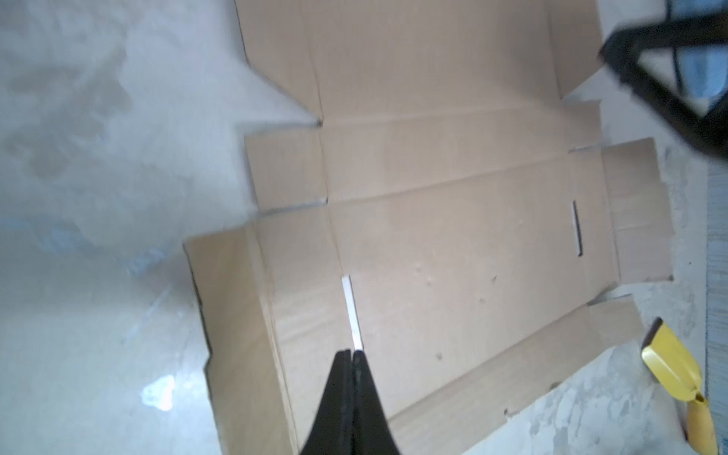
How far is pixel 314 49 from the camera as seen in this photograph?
17.9 centimetres

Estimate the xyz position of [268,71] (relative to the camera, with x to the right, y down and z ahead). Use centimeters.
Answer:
(-5.3, -9.1, 16.7)

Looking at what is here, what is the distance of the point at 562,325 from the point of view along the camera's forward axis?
0.890 ft

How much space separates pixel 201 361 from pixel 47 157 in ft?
0.42

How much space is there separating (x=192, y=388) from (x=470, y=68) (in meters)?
0.31

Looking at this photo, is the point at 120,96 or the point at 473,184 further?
the point at 473,184

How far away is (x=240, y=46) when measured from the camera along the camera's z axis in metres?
0.16

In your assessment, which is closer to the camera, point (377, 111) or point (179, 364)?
point (179, 364)

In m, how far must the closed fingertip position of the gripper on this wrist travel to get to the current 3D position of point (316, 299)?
0.09

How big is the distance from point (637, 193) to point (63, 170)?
0.54m

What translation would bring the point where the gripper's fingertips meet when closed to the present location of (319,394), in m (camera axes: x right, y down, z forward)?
(-0.020, 0.062, 0.081)

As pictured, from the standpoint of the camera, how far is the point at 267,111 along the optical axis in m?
0.17

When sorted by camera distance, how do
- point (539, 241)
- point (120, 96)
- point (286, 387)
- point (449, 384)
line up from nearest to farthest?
point (120, 96), point (286, 387), point (449, 384), point (539, 241)

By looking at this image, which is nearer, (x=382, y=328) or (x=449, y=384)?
(x=382, y=328)

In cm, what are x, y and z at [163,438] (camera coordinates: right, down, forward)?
(-10.5, 11.6, 14.4)

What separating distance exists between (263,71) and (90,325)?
0.17 meters

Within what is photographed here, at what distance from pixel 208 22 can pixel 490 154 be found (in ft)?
0.78

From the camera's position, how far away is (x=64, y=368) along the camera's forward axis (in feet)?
0.42

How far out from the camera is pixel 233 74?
0.16 metres

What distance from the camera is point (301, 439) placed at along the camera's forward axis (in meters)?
0.17

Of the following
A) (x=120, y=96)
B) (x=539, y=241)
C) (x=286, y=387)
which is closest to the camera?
(x=120, y=96)

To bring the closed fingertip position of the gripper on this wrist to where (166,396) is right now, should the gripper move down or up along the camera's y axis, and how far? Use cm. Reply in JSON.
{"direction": "down", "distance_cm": 4.3}

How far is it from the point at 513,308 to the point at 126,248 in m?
0.31

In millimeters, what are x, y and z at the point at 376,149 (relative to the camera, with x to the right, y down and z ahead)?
(21, -50, 194)

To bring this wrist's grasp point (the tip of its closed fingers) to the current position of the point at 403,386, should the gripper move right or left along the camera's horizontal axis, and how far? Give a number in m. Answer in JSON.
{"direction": "right", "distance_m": 0.043}

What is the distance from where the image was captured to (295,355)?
6.69 inches

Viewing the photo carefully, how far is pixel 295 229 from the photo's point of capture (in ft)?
0.56
